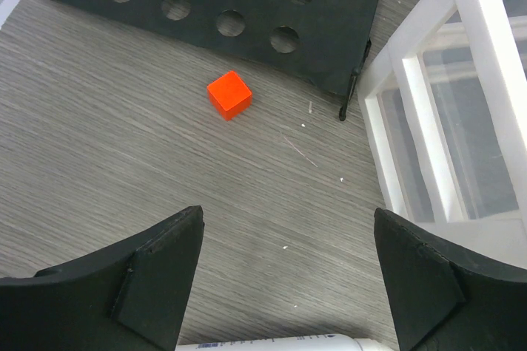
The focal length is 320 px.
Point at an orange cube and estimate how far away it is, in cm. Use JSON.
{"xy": [229, 90], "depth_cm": 24.0}
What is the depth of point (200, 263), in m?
0.239
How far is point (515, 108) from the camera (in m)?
0.133
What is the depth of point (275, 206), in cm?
25.5
